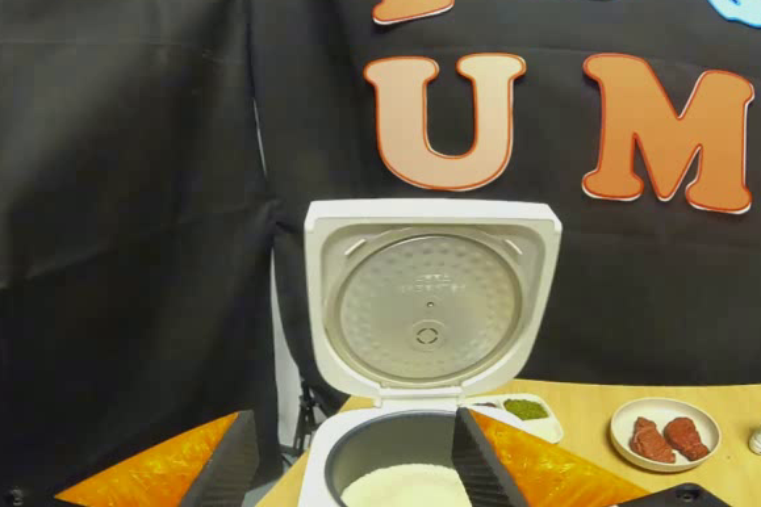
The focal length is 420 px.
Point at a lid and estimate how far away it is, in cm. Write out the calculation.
Pixel: (429, 265)
Edges: (309, 299), (546, 299)
Apparent span = 546 - 309 = 237 px
Physical span ~ 23.2 cm
Distance = focal length * physical span / apparent span = 420 * 23.2 / 237 = 41.1 cm
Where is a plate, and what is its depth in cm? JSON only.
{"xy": [656, 410], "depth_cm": 52.5}
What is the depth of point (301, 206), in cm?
100.8
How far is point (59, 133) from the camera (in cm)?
47.9
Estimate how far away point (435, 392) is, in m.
0.445
